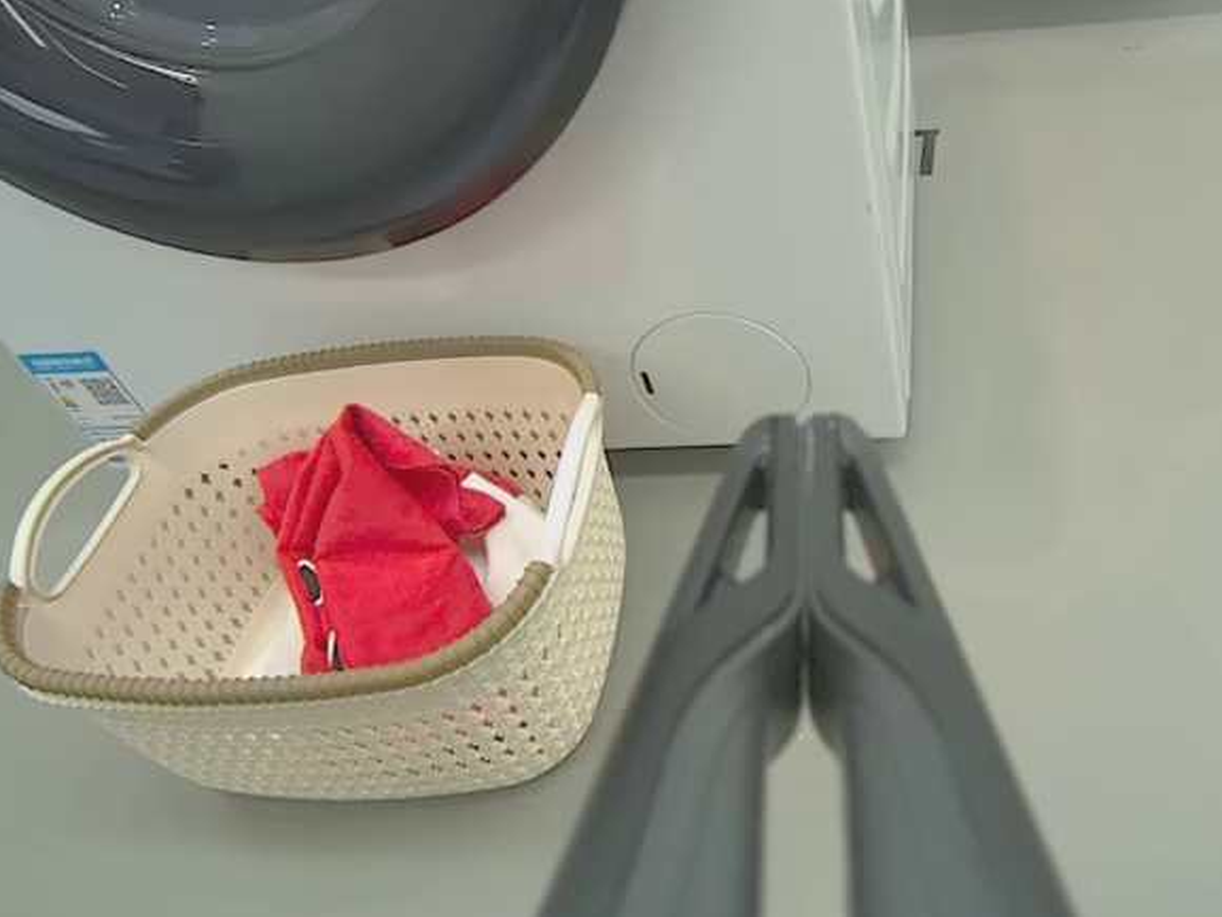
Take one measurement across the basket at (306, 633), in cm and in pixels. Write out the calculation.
Actual size ≈ 25.0 cm
Edges: (306, 355), (306, 797)
Apparent size = 797 − 355 = 442 px
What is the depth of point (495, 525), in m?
0.589
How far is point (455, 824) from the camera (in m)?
0.540
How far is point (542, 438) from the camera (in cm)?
62.1
